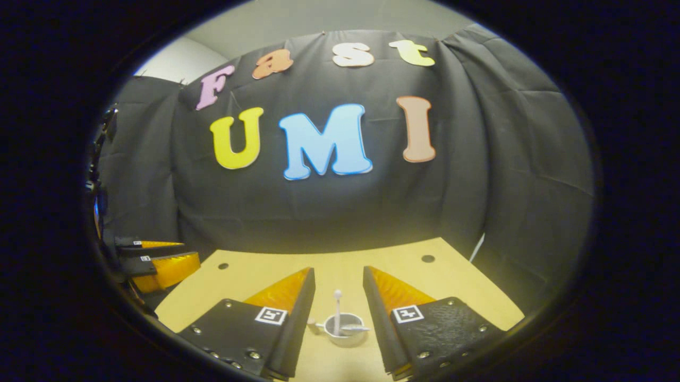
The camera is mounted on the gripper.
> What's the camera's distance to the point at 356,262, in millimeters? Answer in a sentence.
In this image, the depth of the point at 356,262 is roughly 615 mm.
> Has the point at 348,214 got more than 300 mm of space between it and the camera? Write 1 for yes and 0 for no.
1
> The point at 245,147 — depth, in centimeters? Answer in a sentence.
The point at 245,147 appears at a camera distance of 62.2 cm.
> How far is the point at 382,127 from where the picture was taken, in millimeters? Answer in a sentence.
The point at 382,127 lies at roughly 564 mm from the camera.
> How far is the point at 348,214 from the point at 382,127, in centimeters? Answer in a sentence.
Taking depth into account, the point at 348,214 and the point at 382,127 are 39.1 cm apart.
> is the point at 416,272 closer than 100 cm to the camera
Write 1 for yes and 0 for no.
1
